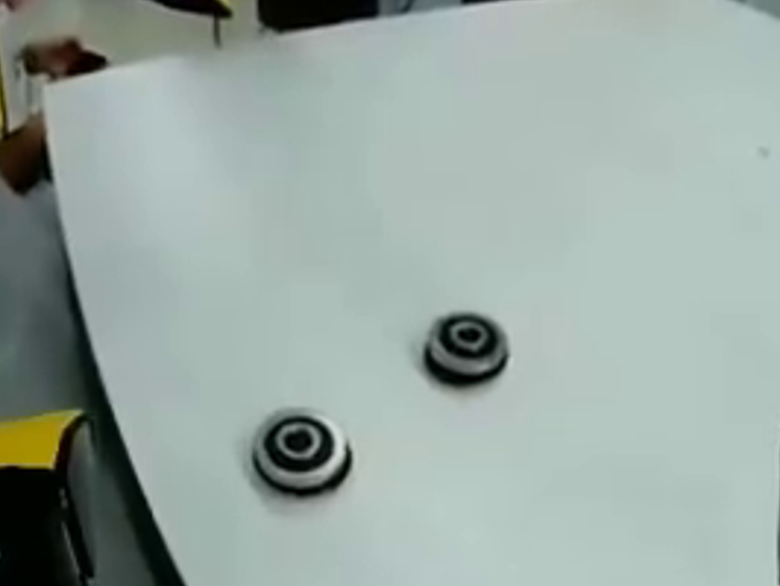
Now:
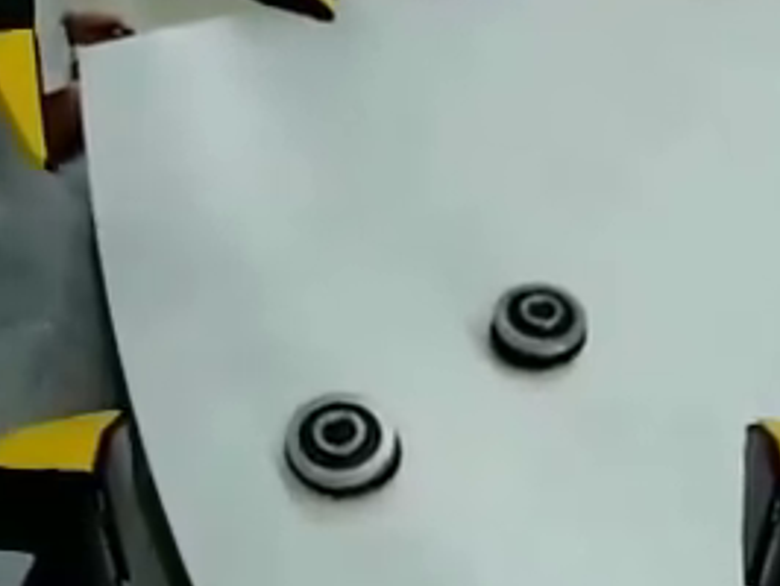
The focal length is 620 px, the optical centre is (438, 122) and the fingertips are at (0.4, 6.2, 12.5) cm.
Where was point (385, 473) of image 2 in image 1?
[338, 475]
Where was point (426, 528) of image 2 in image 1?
[378, 528]
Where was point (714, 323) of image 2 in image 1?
[631, 345]
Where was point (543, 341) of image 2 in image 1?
[470, 361]
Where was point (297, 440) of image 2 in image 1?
[263, 448]
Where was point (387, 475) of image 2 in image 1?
[340, 478]
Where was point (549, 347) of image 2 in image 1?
[475, 366]
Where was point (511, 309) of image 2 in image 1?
[442, 333]
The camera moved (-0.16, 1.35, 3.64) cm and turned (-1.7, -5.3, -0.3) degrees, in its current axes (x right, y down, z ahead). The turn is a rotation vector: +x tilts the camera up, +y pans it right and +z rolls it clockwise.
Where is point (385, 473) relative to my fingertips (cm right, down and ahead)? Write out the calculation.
Match in image 1: (338, 475)
Lens distortion: too large to triangulate
Depth ≈ 20.2 cm
Right of the camera ≈ -1.9 cm
Down from the camera ≈ 12.9 cm
Offset = (right, down, depth) − fingertips = (-1.9, 12.9, 20.2) − (0.4, 6.2, 12.5) = (-2.3, 6.7, 7.7) cm
If I closed now, would that point be between the fingertips? no
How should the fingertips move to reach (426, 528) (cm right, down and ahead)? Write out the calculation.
Match in image 1: (378, 528)
Lens distortion: too large to triangulate
Depth ≈ 19.1 cm
Right of the camera ≈ -0.4 cm
Down from the camera ≈ 14.8 cm
Offset = (right, down, depth) − fingertips = (-0.4, 14.8, 19.1) − (0.4, 6.2, 12.5) = (-0.8, 8.6, 6.6) cm
If I closed now, would that point be between the fingertips? no
